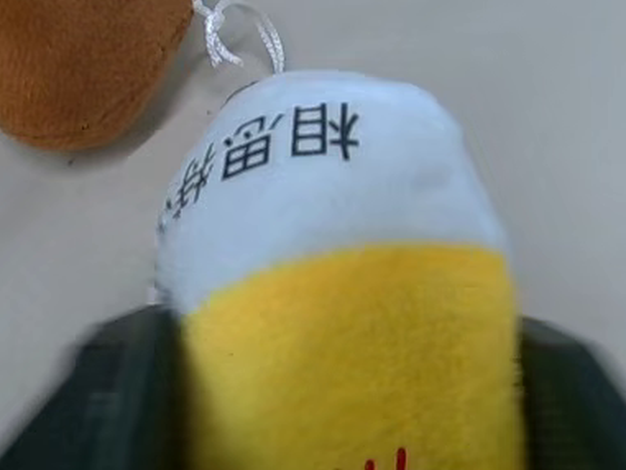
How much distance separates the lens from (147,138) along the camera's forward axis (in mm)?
148

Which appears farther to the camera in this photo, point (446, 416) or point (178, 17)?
point (178, 17)

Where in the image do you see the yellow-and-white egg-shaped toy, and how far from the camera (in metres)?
[342,362], 0.075 metres

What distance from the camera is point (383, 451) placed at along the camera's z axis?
0.237 ft

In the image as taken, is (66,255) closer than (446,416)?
No

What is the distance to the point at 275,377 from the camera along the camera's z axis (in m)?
0.075

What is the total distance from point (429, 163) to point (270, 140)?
0.023 m

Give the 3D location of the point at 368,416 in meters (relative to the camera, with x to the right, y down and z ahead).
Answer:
(0.006, 0.021, 0.073)

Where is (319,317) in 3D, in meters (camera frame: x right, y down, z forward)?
(0.001, 0.010, 0.077)

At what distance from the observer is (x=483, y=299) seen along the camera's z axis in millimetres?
83

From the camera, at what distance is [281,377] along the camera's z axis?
75 mm

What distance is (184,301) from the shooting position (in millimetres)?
89

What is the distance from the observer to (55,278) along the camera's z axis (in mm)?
126

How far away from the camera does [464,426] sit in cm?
7.5

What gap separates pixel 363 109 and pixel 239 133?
20 mm

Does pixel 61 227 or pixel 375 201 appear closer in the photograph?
pixel 375 201
